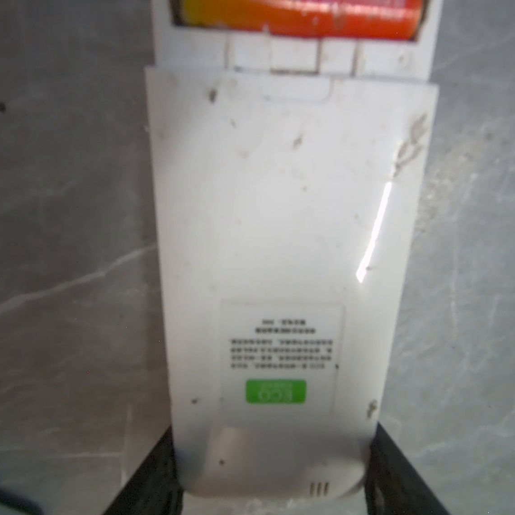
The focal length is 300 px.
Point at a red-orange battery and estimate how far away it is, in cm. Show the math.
Pixel: (377, 19)
Endpoints: (181, 19), (420, 19)
Size in the image = 420 - 181 = 239 px
Real size ≈ 4.2 cm
Depth = focal length × real size / size in the image = 300 × 4.2 / 239 = 5.3 cm
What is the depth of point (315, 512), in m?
0.12
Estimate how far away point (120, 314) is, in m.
0.09
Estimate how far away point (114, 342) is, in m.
0.09
